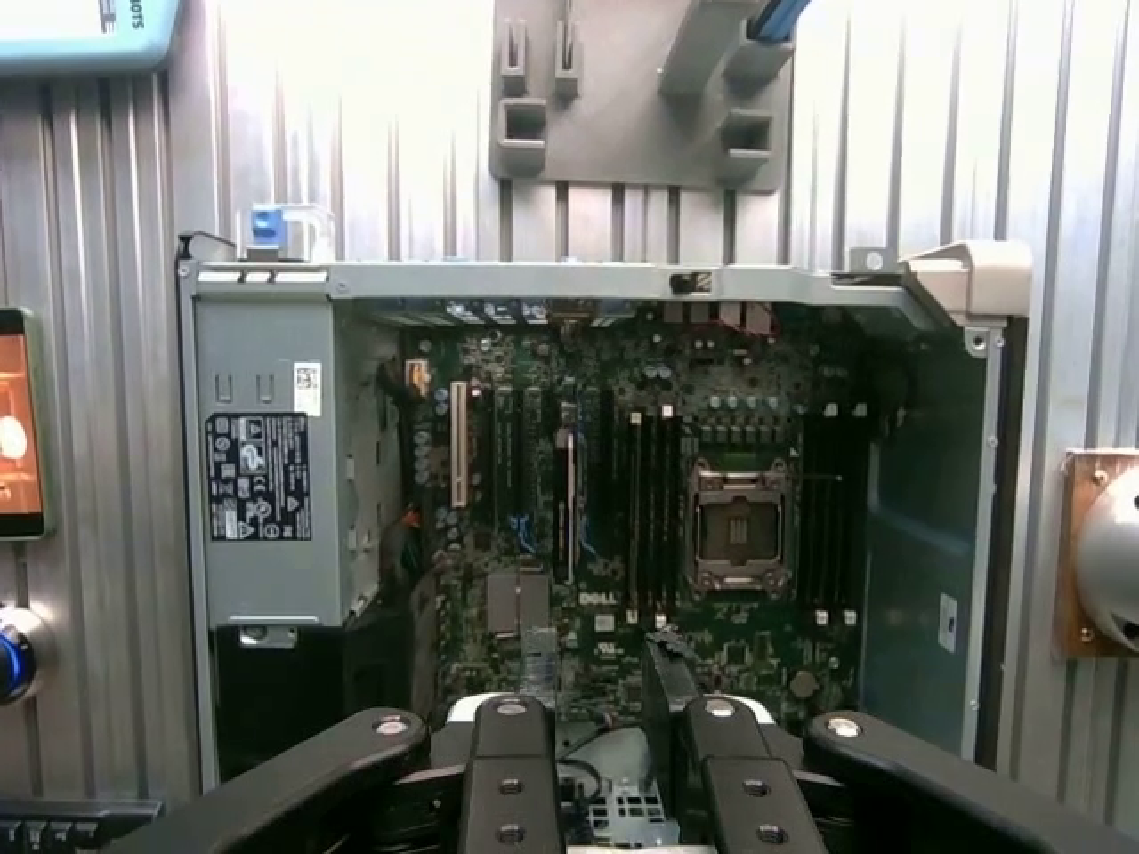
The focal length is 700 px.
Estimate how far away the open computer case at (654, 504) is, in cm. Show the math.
Actual size ≈ 40.2 cm
Edges: (191, 520), (997, 493)
Size in pixels = √((997 - 191)² + (520 - 493)²) = 806 px
Distance from the camera = focal length × actual size / size in pixels = 700 × 40.2 / 806 = 34.9 cm
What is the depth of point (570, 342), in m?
0.486
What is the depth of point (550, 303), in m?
0.374
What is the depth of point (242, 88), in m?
0.488
